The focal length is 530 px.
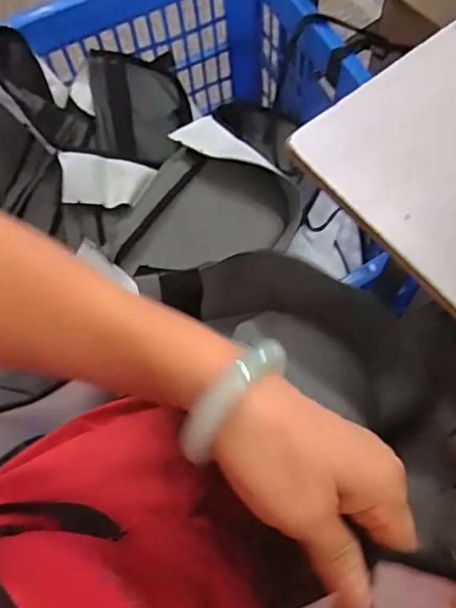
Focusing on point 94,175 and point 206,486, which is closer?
point 206,486

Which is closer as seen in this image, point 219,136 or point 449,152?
point 449,152

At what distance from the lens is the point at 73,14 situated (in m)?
0.95

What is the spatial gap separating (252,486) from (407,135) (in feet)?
1.07

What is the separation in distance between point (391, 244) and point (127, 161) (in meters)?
0.66

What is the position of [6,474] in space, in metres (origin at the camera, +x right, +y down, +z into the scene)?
(-0.182, 0.145, 0.443)

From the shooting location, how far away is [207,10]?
1028mm

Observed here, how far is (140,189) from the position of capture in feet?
3.17

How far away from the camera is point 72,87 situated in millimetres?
967

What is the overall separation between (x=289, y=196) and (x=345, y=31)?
0.28 meters

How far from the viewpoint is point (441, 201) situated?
1.366ft

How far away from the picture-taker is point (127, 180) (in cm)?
97.0

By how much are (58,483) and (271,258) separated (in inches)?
11.15

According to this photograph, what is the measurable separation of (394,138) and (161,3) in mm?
696

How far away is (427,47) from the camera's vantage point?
483mm

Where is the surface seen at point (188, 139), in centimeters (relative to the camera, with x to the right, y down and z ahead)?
(-5.6, -25.1, 94.1)

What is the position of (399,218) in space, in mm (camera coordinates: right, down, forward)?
(131, -61, 410)

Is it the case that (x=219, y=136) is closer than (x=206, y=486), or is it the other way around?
(x=206, y=486)

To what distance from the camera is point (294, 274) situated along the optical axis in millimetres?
540

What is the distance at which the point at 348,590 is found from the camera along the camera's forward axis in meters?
0.22

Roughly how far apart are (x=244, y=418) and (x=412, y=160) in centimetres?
28.8
